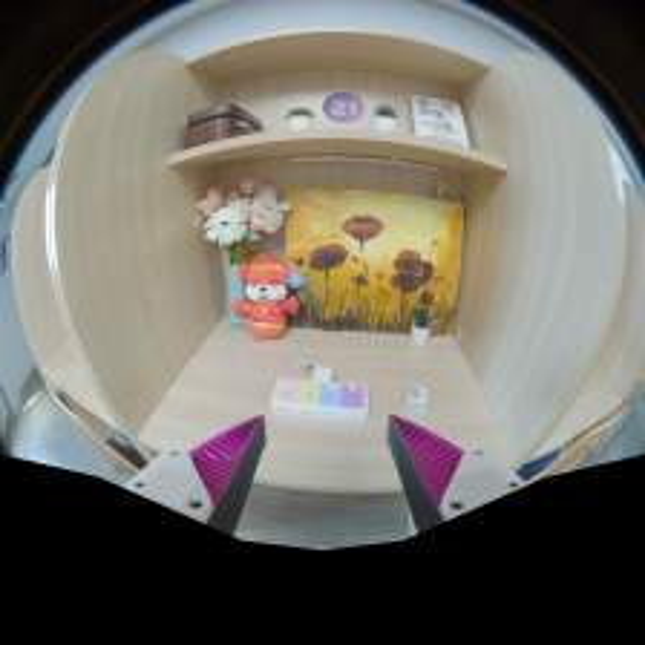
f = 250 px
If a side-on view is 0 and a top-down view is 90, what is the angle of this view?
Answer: 30°
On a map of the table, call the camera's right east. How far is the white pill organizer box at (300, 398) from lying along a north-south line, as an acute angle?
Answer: 86°
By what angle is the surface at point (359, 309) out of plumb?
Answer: 10°
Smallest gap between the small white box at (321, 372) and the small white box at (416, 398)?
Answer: 157mm
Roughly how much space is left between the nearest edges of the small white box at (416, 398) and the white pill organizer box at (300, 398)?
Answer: 80mm
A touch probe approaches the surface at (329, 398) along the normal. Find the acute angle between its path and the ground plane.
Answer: 87°
